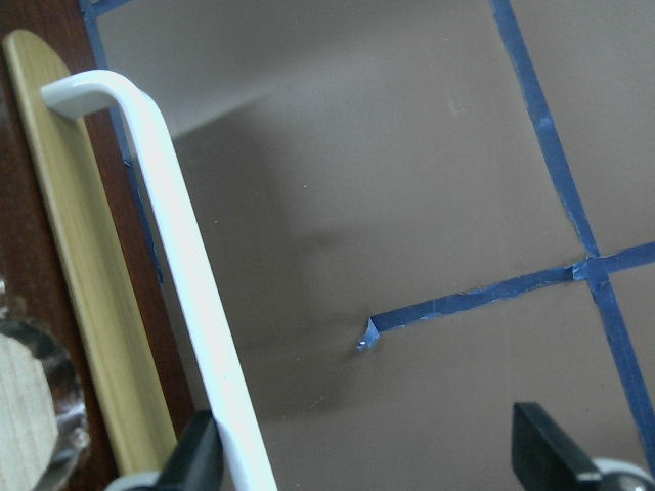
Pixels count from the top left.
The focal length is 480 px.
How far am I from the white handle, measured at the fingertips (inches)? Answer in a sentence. It's 5.6 inches.
